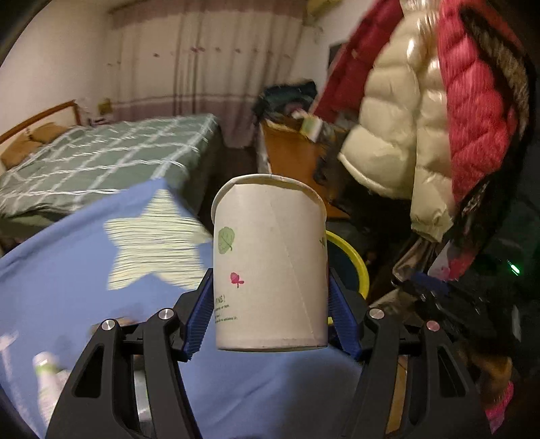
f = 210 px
Prompt: Jaw opening for the paper cup at (270, 282)? Round it.
Response: Around 0.06 m

Prompt: If I'm looking through this camera, how far away is the paper cup at (270, 282)? Round it.
Response: Around 0.08 m

